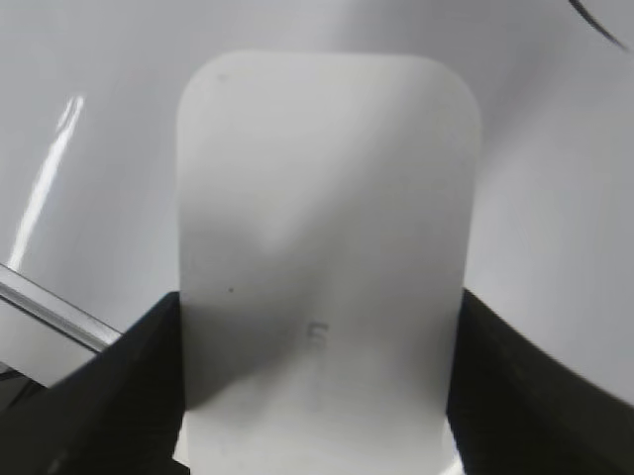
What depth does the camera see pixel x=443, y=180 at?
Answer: 10.2 centimetres
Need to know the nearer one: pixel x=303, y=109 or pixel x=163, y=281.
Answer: pixel x=303, y=109
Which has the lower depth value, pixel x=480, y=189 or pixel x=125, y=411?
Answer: pixel x=125, y=411
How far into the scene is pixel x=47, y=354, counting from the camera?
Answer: 29.3 centimetres
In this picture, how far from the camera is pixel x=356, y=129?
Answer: 10.0 centimetres
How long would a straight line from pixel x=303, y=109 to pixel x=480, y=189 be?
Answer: 17.3 centimetres
